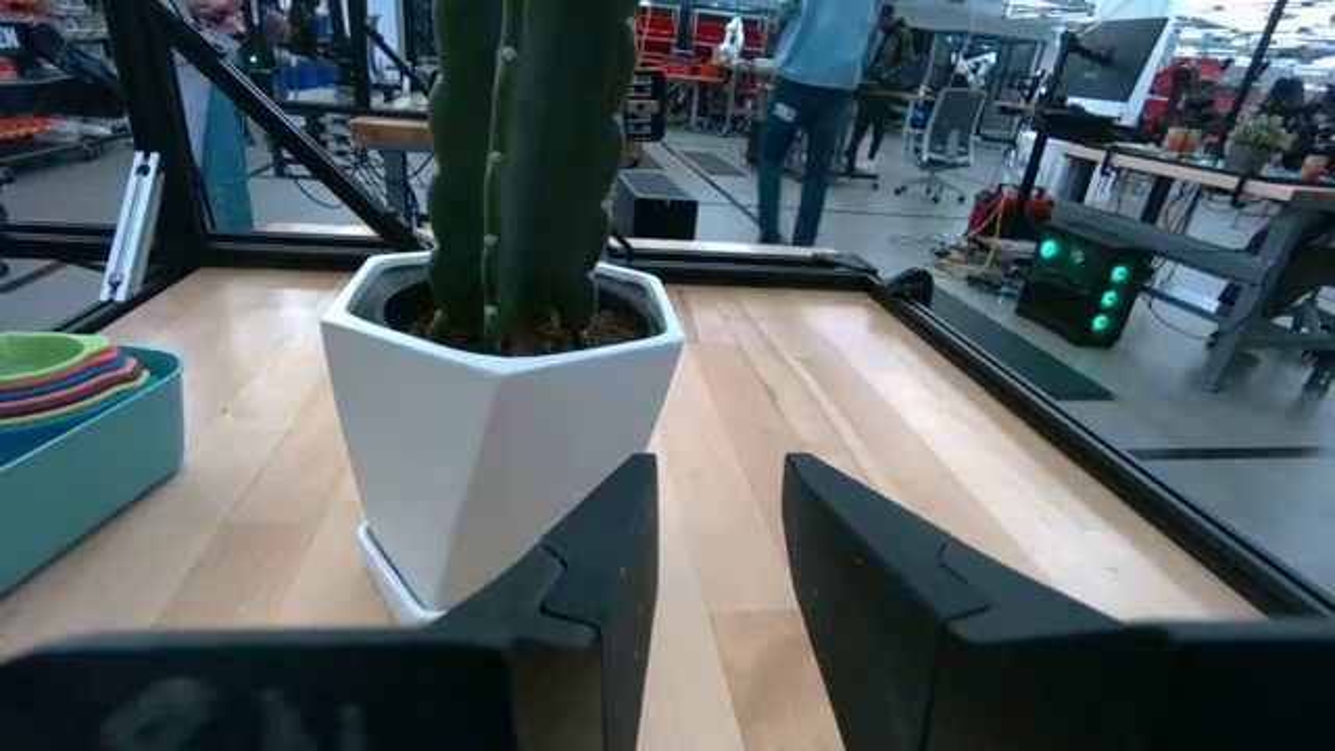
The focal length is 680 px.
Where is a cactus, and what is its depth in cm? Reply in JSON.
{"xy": [535, 53], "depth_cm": 20.6}
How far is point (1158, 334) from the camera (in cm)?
349.8
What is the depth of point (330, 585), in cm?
30.4
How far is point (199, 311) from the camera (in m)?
0.567
